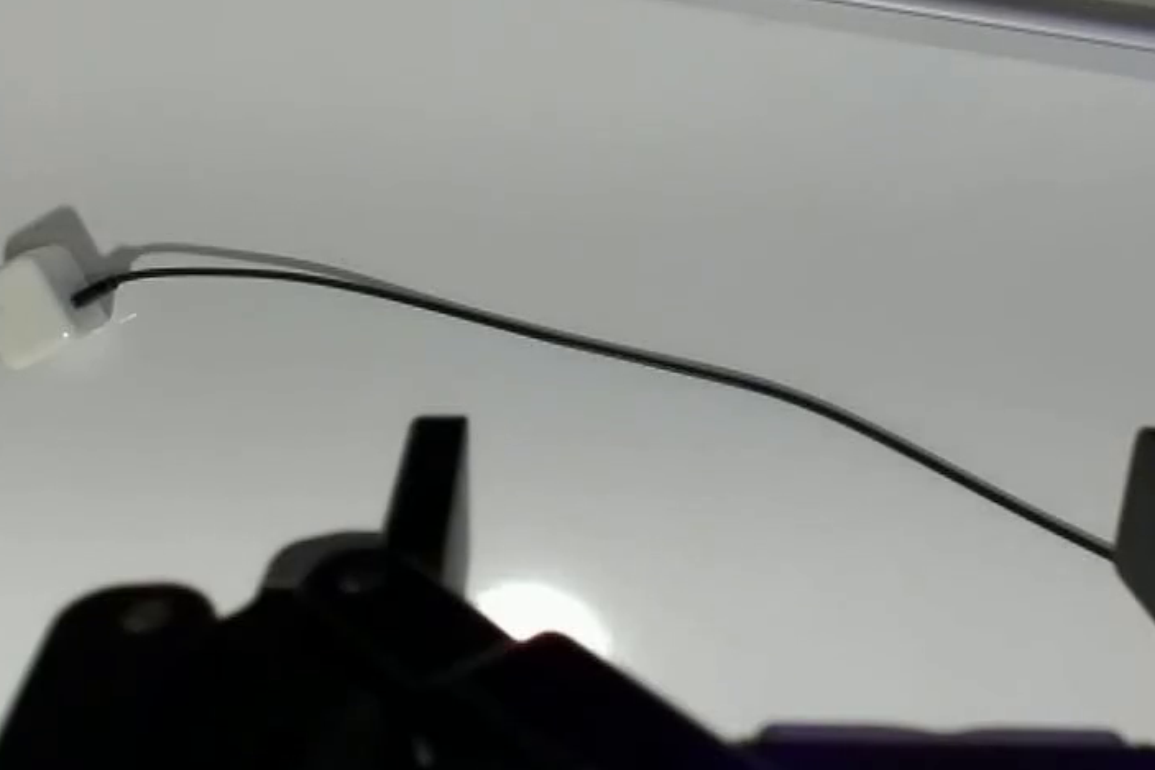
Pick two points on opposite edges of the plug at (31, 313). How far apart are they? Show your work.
Real size ≈ 4.4 cm
Opposite edges: (3, 267), (54, 351)
Size in pixels = √((54 − 3)² + (351 − 267)²) = 98 px
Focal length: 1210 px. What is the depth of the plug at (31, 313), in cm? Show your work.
Distance from the camera = focal length × real size ÷ size in pixels = 1210 × 4.4 ÷ 98 = 54.3 cm
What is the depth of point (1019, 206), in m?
0.467
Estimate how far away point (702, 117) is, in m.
0.486
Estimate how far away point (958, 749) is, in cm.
9.5
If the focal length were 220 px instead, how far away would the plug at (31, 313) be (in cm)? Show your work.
Distance from the camera = focal length × real size ÷ size in pixels = 220 × 4.4 ÷ 98 = 9.9 cm
